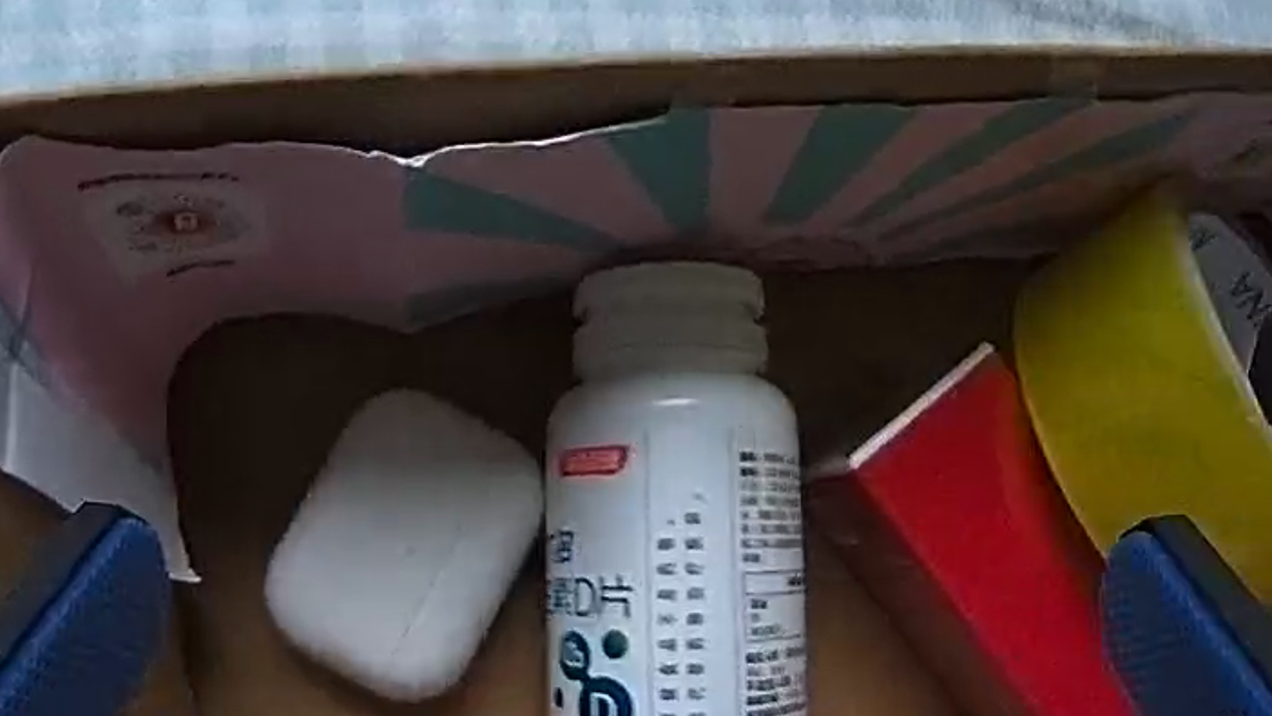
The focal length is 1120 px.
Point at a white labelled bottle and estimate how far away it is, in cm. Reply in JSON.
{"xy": [673, 455], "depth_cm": 18.7}
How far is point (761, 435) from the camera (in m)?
0.20
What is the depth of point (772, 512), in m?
0.19
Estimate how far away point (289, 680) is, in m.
0.20
